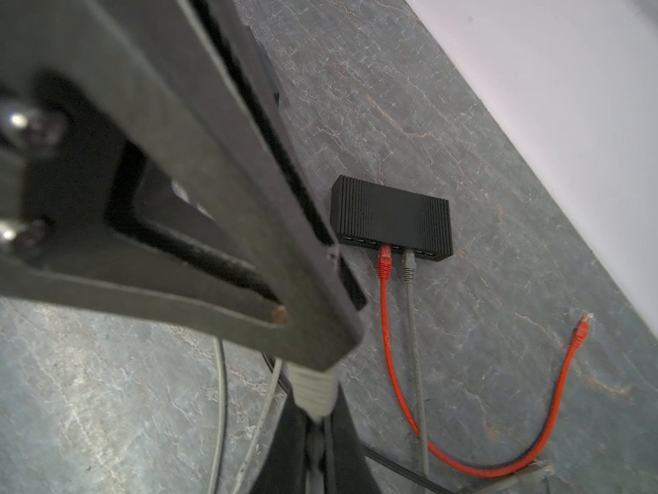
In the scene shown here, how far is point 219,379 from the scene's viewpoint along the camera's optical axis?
9.48 inches

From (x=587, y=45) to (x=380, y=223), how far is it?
35.2 cm

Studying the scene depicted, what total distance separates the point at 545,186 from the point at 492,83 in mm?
174

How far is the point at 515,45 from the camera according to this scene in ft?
1.36

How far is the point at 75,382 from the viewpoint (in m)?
0.21

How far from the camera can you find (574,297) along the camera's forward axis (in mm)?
395

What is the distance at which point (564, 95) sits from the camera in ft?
1.31

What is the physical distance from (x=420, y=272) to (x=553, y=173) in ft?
0.96

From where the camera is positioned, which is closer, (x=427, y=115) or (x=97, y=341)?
(x=97, y=341)

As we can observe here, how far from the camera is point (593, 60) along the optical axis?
36.6 centimetres

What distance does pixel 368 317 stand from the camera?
0.30 metres

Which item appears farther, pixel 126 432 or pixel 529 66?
pixel 529 66

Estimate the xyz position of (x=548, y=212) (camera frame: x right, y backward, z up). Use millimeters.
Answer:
(322, -430, 49)

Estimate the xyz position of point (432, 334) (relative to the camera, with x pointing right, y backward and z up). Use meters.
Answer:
(0.113, -0.317, -0.089)

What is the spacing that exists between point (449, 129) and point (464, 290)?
22.4cm

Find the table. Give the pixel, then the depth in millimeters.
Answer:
(84, 406), 209 millimeters

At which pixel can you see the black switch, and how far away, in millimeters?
(391, 222), 310 millimeters

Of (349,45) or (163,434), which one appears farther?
(349,45)

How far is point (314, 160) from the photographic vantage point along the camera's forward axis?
1.095ft
